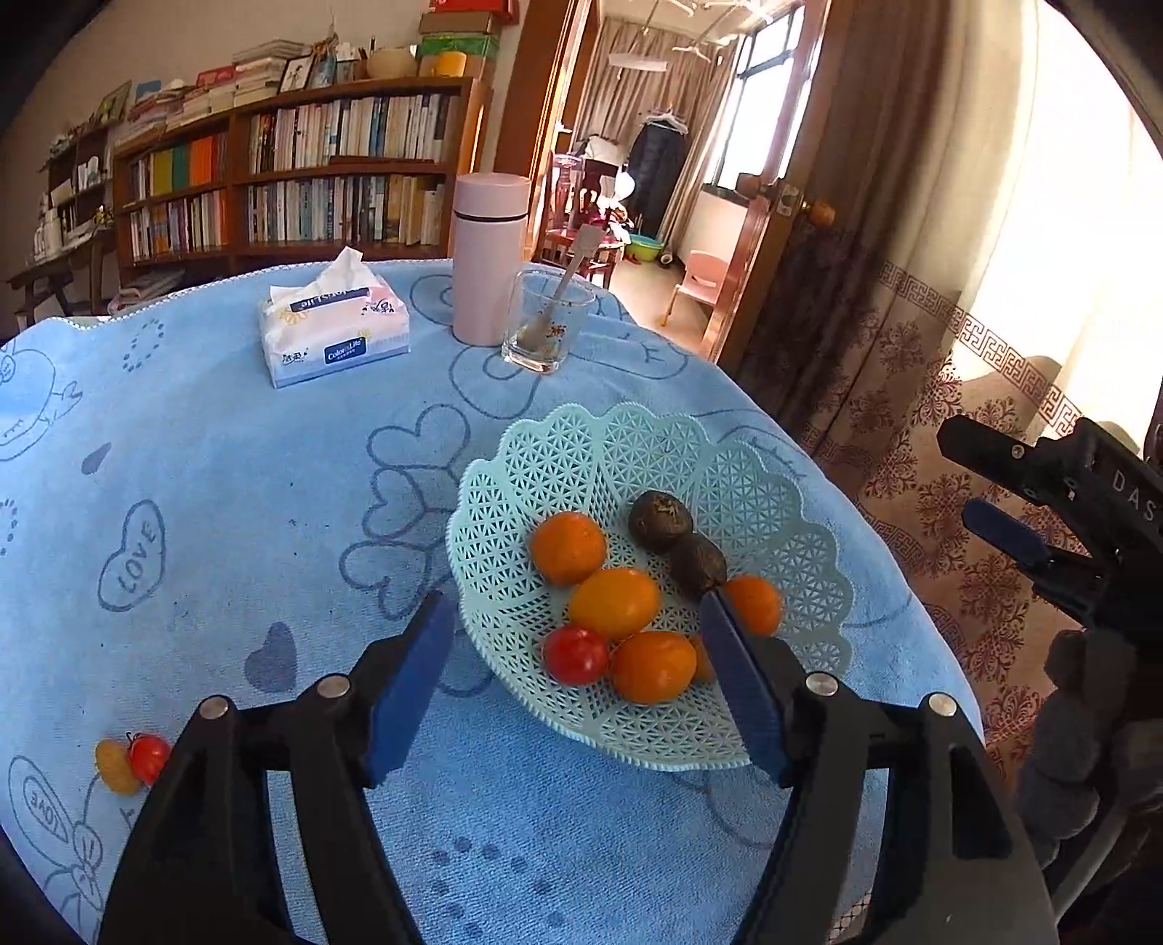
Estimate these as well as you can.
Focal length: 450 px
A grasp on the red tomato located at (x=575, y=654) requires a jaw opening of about 2.9 centimetres.
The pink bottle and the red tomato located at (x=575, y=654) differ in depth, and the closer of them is the red tomato.
